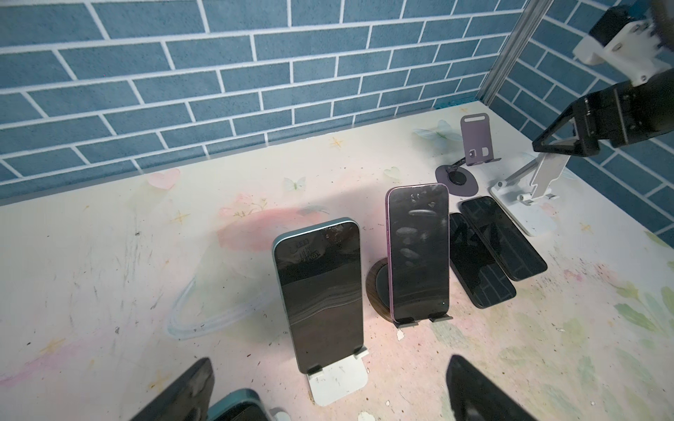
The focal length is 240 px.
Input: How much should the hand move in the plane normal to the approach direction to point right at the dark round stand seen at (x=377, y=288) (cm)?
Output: 6.6 centimetres right, 12.8 centimetres down.
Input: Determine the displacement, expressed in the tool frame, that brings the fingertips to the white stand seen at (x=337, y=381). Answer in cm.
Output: 0.9 centimetres right, 17.6 centimetres down, 9.9 centimetres forward.
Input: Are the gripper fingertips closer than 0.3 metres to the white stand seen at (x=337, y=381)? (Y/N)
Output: Y.
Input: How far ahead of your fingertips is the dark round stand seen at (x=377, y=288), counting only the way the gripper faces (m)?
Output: 0.188 metres.
